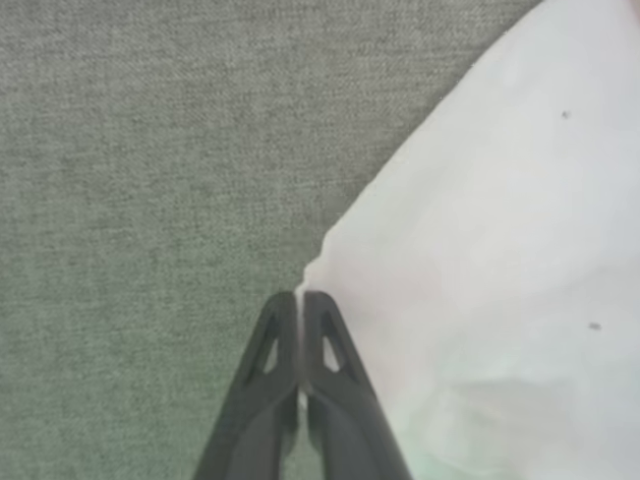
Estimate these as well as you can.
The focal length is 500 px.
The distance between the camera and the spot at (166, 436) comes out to 4.7 in.
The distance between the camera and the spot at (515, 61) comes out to 4.6 in.
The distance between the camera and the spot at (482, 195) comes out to 4.6 in.
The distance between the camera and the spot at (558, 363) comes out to 4.7 in.
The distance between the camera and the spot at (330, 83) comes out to 4.5 in.
